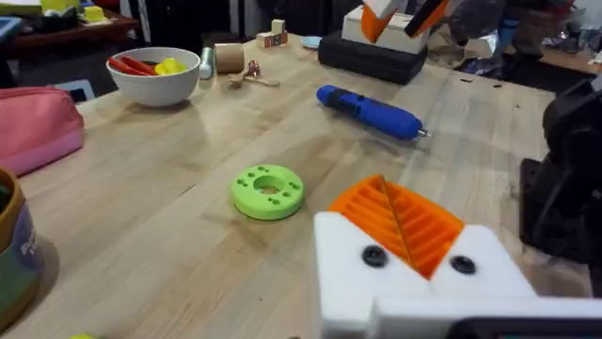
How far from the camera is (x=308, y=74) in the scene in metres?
0.79

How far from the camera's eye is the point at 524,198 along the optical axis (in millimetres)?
458

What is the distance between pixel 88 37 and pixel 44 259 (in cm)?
130.0

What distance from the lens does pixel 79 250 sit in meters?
0.35

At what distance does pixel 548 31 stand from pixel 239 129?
1.60m

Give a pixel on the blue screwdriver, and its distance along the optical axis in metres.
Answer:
[370,111], 0.581 metres

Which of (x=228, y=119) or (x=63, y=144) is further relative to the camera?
(x=228, y=119)

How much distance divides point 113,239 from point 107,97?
1.216ft

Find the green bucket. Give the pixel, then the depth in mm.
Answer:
(14,254), 262 mm

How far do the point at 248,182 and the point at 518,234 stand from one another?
13.12 inches

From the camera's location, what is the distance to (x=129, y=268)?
1.100 feet

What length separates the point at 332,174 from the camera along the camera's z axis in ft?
1.59

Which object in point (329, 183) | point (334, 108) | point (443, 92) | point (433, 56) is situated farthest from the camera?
point (433, 56)

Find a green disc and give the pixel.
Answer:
(268, 191)

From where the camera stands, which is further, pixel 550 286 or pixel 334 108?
pixel 334 108

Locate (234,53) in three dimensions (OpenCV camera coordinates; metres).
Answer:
(-0.137, -0.257, 0.735)

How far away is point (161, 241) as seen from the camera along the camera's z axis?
36.5 centimetres

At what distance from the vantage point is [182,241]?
367mm

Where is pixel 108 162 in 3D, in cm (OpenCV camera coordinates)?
(-26.1, -1.4, 47.1)

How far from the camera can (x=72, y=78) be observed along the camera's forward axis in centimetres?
272.1
